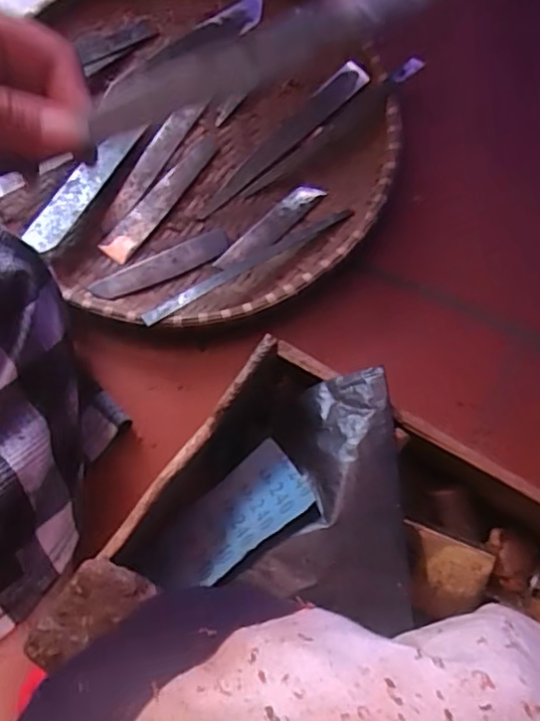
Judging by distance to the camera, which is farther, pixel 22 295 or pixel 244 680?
pixel 22 295

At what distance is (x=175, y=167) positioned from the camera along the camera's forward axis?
51.6 centimetres

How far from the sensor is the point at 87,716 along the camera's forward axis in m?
0.281

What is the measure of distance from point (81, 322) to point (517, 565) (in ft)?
1.100

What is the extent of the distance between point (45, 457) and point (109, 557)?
75mm

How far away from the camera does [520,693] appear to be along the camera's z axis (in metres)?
0.238

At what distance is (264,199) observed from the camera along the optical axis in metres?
0.514

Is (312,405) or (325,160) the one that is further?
(325,160)

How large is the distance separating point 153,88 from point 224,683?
0.234 metres

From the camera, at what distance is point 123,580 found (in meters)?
0.316

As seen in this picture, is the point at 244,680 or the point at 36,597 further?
the point at 36,597

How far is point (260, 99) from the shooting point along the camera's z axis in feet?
1.741

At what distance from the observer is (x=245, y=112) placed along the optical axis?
529mm

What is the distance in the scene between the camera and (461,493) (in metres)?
0.393

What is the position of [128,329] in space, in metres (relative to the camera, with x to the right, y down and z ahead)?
(-0.103, -0.023, 0.465)

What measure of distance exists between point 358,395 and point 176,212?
228mm

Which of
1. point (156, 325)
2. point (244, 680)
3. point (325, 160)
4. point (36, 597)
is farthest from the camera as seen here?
point (325, 160)

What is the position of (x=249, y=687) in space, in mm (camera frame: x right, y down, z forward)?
(-8, 130, 251)

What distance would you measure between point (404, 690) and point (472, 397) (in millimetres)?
270

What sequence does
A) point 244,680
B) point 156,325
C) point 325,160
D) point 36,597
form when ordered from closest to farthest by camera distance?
point 244,680
point 36,597
point 156,325
point 325,160

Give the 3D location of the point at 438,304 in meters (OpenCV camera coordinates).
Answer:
(0.130, -0.043, 0.490)

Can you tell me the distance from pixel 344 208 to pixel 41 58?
1.032 feet

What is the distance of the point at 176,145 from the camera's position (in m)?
0.523
